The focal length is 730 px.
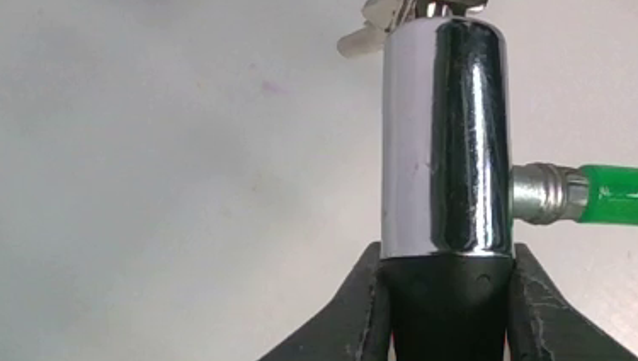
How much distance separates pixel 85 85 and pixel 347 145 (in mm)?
108

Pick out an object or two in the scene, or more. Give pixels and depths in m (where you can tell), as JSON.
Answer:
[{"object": "green plastic-coated cable", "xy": [625, 200]}, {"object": "short metal pin", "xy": [541, 191], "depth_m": 0.131}, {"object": "black rubber collar", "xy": [450, 331], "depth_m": 0.110}, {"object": "chrome lock cylinder", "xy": [444, 137], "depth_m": 0.118}]

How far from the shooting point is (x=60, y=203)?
30.5cm

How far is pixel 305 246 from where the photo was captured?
30.8 centimetres

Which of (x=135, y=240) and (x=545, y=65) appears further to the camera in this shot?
(x=545, y=65)

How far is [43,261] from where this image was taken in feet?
0.982

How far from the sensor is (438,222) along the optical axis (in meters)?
0.115

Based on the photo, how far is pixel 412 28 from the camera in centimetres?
12.5

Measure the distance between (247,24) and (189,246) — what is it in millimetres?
99

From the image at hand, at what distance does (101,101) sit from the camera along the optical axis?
12.45 inches

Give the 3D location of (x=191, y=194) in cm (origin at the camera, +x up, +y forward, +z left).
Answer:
(-0.6, 31.0, 4.9)

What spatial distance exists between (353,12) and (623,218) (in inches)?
8.63

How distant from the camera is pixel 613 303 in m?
0.310

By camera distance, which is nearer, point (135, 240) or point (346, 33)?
point (135, 240)

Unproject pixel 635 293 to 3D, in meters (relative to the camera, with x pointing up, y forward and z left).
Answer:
(-0.052, 0.312, -0.143)

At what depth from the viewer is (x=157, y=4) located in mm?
328

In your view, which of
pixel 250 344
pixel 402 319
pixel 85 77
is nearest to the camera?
pixel 402 319

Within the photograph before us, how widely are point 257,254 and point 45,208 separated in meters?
0.081
